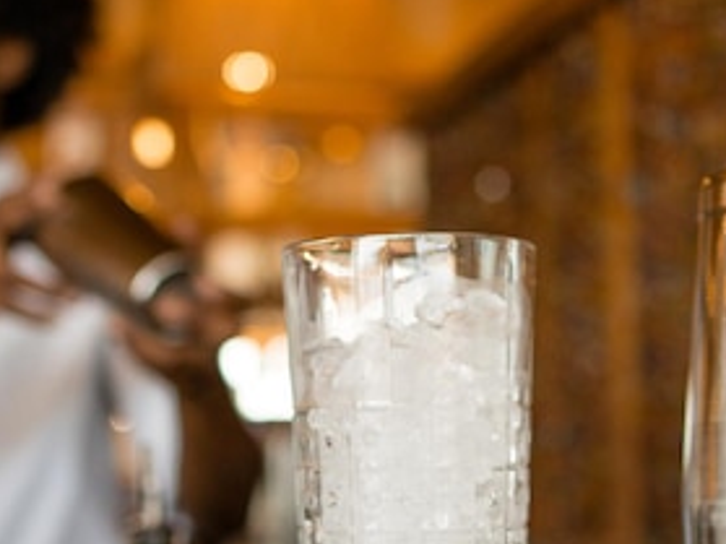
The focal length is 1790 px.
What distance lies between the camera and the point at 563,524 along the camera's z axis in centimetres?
468

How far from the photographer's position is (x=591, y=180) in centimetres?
450

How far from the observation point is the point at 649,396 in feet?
13.5

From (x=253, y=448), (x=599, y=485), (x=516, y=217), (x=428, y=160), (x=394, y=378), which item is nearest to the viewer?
(x=394, y=378)

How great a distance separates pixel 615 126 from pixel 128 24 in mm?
2738

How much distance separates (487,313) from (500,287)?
0.01 metres

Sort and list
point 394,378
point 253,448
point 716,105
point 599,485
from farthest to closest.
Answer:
point 599,485, point 716,105, point 253,448, point 394,378

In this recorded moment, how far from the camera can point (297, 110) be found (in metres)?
6.61

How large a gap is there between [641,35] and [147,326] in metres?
3.00

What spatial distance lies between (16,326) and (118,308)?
28.5 inches

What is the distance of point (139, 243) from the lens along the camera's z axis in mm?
1324

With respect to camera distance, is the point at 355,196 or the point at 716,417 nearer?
the point at 716,417

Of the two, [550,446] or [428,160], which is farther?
[428,160]

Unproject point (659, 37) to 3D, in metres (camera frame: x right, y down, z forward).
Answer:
(0.68, -0.53, 4.08)

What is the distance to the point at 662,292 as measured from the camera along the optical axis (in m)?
4.03

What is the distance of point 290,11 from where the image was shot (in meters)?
3.01

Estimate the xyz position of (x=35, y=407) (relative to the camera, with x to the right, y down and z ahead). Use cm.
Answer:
(-37, 15, 201)

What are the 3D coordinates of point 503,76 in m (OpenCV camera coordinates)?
(0.42, -0.58, 5.36)

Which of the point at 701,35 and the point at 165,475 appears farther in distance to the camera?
the point at 701,35

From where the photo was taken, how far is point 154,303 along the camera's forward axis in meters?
1.33

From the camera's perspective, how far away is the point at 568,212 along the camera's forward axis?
4695 millimetres

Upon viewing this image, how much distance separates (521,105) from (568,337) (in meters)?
0.86

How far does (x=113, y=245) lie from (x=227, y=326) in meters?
0.18
